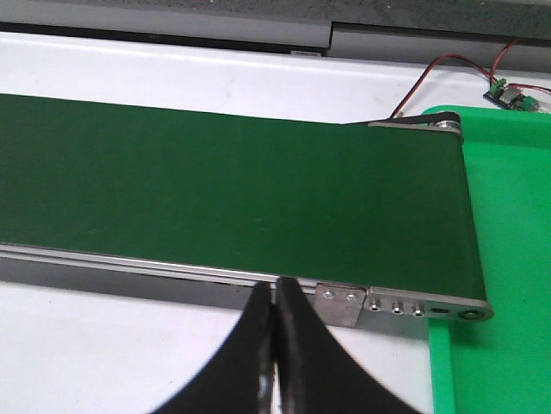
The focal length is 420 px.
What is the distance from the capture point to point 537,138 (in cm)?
43.5

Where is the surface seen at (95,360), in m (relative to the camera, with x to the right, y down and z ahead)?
(-0.133, 0.123, 0.322)

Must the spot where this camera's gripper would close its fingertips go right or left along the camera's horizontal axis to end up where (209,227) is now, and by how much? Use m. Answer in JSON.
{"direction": "left", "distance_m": 0.049}

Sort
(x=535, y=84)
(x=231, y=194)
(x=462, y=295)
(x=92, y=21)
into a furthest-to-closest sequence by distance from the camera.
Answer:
(x=92, y=21) → (x=535, y=84) → (x=231, y=194) → (x=462, y=295)

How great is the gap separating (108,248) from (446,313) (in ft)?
0.77

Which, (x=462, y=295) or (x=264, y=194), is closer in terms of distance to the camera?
(x=462, y=295)

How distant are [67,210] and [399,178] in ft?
0.84

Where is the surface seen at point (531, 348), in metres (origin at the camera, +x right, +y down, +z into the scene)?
(0.195, 0.114, 0.322)

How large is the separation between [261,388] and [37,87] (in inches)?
21.31

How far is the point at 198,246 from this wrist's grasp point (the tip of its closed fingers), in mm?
193

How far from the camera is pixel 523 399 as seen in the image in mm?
301

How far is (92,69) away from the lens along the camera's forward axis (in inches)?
20.62

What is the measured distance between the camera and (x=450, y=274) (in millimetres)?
287

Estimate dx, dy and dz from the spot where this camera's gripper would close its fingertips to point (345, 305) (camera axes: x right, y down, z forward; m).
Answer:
(0.049, 0.045, 0.184)

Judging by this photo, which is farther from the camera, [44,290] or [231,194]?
[44,290]

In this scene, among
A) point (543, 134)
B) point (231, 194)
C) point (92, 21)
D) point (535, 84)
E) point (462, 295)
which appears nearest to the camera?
point (462, 295)

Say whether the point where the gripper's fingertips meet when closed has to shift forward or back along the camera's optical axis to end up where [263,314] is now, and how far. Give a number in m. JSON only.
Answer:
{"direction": "back", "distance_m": 0.025}

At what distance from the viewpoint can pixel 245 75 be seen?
0.52m

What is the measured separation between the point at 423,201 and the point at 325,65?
0.27m

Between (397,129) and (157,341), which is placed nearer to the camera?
(157,341)

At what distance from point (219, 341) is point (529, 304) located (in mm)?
248

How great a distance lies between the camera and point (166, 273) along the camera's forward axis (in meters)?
0.30

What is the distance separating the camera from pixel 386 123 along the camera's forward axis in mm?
373

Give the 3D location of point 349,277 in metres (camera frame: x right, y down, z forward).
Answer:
(0.052, 0.054, 0.287)

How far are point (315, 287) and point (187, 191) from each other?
4.85 inches

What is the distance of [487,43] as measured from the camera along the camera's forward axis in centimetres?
49.8

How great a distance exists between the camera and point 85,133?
14.34 inches
